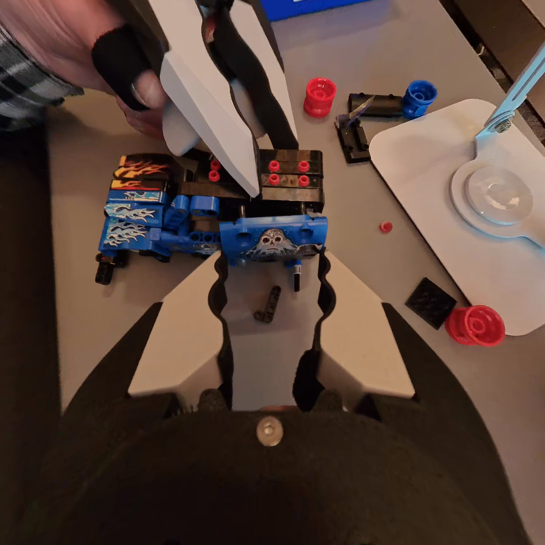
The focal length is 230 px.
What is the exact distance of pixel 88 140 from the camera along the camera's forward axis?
9.12 inches

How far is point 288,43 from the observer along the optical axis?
0.279 metres

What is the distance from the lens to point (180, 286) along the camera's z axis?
99 mm

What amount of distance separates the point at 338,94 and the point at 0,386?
393mm

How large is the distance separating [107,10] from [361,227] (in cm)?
21.0

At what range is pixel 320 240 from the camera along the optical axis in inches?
5.06

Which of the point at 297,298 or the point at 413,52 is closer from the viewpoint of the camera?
the point at 297,298

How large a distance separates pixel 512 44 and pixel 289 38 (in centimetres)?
28.4

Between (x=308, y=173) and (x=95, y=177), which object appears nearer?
(x=308, y=173)

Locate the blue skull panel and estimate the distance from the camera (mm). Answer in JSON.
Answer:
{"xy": [272, 239], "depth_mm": 126}

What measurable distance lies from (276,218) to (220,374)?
8.0 centimetres

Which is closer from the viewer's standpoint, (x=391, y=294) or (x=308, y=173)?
(x=308, y=173)

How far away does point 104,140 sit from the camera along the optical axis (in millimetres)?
232

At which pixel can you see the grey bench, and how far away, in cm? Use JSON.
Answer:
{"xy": [339, 59], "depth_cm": 27.5}

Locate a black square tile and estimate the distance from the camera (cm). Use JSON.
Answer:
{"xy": [430, 302], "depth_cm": 19.6}

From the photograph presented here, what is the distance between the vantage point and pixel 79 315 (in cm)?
18.6

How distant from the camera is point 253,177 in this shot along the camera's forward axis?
11.5cm

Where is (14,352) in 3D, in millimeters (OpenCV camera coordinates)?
(-181, 56, 160)

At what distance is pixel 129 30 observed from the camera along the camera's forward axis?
0.104m

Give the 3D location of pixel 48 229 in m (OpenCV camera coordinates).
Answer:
(-0.198, -0.038, 0.202)
